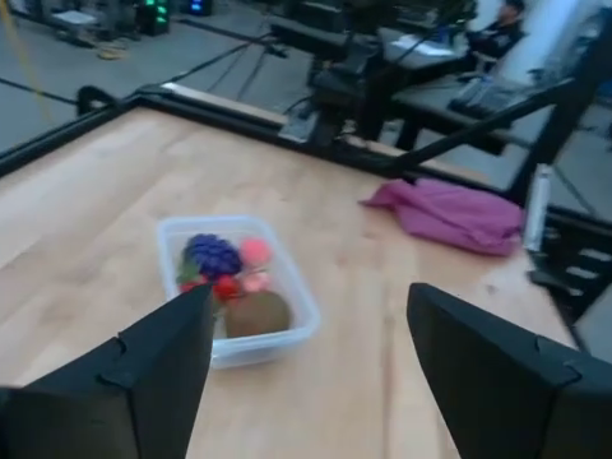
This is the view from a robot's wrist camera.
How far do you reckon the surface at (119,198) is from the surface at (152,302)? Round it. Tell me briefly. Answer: ~19 centimeters
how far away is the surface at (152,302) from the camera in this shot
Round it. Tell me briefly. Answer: 39 centimeters.
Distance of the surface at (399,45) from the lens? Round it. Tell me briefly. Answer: About 108 centimeters from the camera.
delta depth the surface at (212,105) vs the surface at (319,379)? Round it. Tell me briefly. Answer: About 45 centimeters.
